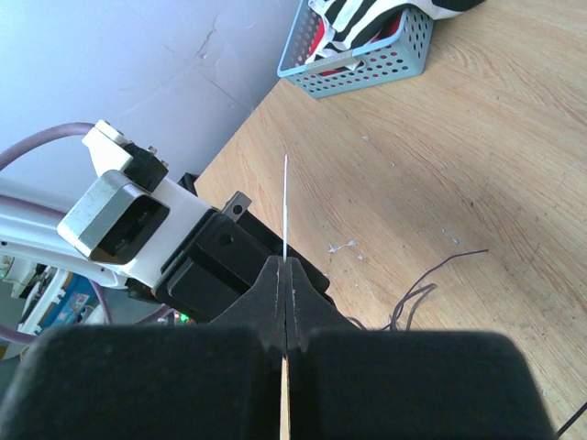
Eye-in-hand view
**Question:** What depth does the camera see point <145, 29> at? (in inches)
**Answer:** 24.8 inches from the camera.

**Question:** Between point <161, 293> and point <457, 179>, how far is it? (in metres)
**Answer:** Straight line: 0.327 metres.

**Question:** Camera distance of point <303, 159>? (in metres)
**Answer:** I'd say 0.581 metres.

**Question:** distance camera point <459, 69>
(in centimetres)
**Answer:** Point <459, 69> sits about 44.1 centimetres away.

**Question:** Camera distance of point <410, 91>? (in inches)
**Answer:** Roughly 18.9 inches.

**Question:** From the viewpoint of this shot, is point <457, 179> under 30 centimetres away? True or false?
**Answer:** false

